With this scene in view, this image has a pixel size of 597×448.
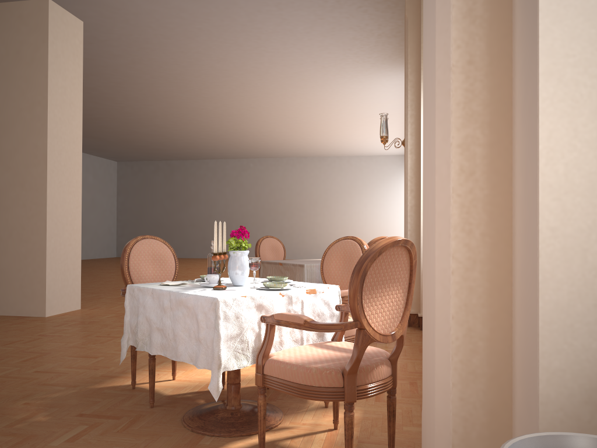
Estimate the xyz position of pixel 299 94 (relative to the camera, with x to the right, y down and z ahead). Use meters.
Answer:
(0.03, -2.95, 11.21)

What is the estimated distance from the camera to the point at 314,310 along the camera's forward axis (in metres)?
2.51

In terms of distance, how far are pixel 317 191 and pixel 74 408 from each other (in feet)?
57.7

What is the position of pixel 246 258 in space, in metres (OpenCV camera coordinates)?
(-0.26, 0.14, 2.58)

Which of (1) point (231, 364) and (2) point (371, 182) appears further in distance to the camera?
(2) point (371, 182)

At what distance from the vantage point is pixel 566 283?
0.85m

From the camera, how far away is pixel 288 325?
2027mm

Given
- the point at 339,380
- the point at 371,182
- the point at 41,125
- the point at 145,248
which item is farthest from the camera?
the point at 371,182

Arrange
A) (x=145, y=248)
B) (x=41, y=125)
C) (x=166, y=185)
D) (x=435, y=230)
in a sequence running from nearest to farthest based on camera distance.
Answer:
(x=435, y=230) < (x=145, y=248) < (x=41, y=125) < (x=166, y=185)

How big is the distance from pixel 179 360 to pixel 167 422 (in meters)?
0.50

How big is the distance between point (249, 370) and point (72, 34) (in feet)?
16.3

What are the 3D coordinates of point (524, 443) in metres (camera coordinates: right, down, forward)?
(0.30, 0.28, 0.68)

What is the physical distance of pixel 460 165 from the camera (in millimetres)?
1053

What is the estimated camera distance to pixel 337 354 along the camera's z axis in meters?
2.18

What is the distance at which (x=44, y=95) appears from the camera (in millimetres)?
5873

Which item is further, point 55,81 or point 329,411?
point 55,81

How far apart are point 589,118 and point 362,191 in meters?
19.1

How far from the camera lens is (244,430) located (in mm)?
2425

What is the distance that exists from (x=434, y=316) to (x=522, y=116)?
1.45 ft

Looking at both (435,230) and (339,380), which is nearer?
(435,230)

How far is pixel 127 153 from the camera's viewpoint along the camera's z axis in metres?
19.4

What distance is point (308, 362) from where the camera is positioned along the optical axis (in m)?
2.04

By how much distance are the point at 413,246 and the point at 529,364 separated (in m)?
1.14
